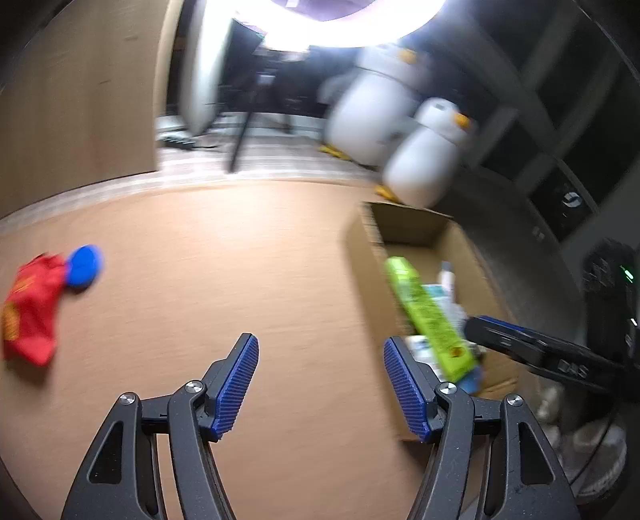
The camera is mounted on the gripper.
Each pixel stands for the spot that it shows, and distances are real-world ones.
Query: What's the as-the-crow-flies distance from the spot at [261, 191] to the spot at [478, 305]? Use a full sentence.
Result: The vector from the spot at [261, 191] to the spot at [478, 305] has a length of 33.9 centimetres.
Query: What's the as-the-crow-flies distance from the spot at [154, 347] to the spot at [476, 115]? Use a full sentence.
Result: The vector from the spot at [154, 347] to the spot at [476, 115] has a length of 98.0 centimetres.
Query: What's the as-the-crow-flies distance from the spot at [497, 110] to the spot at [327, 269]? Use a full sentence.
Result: The vector from the spot at [497, 110] to the spot at [327, 269] has a length of 86.1 centimetres.
